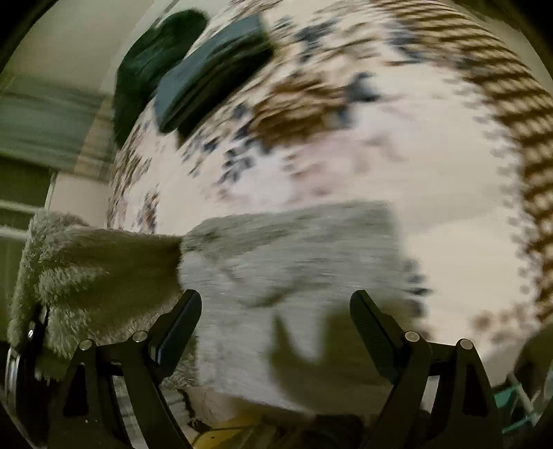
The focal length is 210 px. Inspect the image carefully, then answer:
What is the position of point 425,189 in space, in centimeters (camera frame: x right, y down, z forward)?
(18.7, -5.5, 21.0)

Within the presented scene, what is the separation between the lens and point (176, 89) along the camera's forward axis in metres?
0.45

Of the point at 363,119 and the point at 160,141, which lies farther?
the point at 160,141

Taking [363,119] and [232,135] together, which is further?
[232,135]

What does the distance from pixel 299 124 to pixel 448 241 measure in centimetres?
29.2

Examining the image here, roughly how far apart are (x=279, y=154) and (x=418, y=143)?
22.7 cm

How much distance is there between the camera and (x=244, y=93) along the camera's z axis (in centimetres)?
44.8

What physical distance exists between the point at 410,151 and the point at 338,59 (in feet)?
0.77

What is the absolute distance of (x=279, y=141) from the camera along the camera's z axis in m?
0.36

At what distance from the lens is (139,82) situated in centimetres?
101.4

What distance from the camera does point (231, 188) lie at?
423mm

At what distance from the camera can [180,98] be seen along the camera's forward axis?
1.509ft

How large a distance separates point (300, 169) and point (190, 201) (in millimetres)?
317

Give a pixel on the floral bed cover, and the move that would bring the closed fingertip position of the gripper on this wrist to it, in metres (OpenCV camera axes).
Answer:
[380, 145], offset (0.144, -0.157, 0.118)

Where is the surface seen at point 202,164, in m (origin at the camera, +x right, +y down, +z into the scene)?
(-0.182, -0.178, 0.506)

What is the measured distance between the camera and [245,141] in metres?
0.41

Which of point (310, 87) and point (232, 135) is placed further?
point (232, 135)

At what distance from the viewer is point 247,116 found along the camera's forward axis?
421mm

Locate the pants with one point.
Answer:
[294,248]
